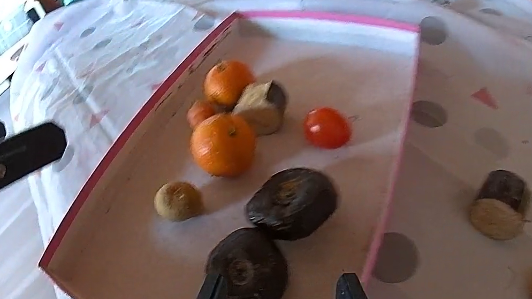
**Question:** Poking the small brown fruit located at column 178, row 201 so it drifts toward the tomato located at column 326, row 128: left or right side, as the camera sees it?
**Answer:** left

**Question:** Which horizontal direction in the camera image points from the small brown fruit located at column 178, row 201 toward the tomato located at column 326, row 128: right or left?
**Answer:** right

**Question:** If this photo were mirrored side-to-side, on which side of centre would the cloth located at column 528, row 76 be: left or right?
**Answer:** left

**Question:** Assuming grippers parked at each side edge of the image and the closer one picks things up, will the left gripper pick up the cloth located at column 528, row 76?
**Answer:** no

